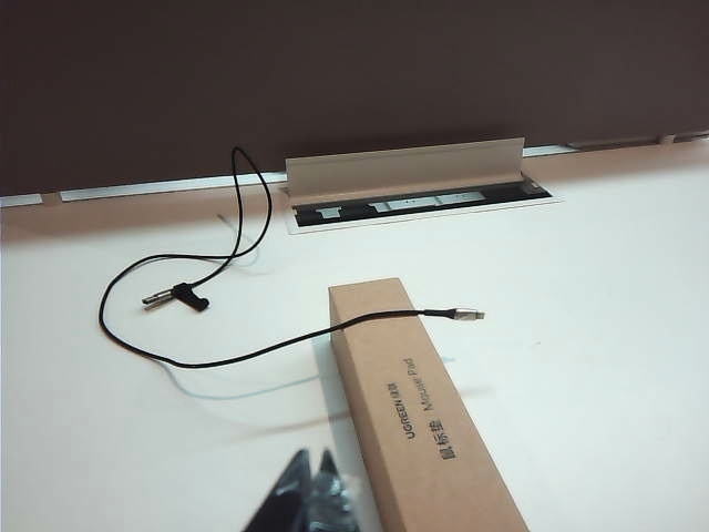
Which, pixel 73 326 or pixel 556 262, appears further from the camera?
pixel 556 262

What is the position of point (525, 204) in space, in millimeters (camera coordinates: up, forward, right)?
(90, 722, 232)

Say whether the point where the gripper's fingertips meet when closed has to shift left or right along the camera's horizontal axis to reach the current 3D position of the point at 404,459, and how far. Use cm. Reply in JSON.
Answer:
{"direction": "right", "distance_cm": 3.4}

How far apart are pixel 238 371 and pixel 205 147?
38.2 cm

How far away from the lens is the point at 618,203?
727 millimetres

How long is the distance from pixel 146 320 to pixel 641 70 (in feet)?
2.65

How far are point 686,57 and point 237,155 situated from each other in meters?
0.72

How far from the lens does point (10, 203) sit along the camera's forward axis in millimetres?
709

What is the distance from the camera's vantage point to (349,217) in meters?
0.69

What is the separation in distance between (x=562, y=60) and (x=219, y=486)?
726 millimetres

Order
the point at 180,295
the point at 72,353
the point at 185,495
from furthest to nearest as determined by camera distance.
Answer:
the point at 180,295 → the point at 72,353 → the point at 185,495

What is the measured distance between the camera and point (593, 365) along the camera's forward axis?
0.46m

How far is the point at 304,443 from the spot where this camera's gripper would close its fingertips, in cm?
31.3

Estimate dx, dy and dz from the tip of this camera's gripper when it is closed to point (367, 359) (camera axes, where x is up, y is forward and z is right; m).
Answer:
(-0.031, 0.277, 0.012)

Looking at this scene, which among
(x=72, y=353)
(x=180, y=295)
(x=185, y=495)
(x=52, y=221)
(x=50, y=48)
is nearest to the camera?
(x=185, y=495)

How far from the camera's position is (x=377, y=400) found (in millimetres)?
340

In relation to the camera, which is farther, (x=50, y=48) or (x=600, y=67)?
(x=600, y=67)

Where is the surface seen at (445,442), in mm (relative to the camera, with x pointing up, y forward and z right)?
(-109, 314, 51)

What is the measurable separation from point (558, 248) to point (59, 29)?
0.65 metres

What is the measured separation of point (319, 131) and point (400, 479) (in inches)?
21.66

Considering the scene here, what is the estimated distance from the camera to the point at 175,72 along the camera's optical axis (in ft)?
2.10

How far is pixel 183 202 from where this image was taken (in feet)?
2.36

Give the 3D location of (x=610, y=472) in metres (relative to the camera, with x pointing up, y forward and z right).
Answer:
(-0.151, 0.372, 0.182)

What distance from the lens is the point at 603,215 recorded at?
695 mm

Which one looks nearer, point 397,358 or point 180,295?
point 397,358

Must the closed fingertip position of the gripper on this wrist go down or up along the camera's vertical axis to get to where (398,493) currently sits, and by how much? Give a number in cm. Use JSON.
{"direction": "down", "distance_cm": 9.0}

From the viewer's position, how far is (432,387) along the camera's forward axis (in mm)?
351
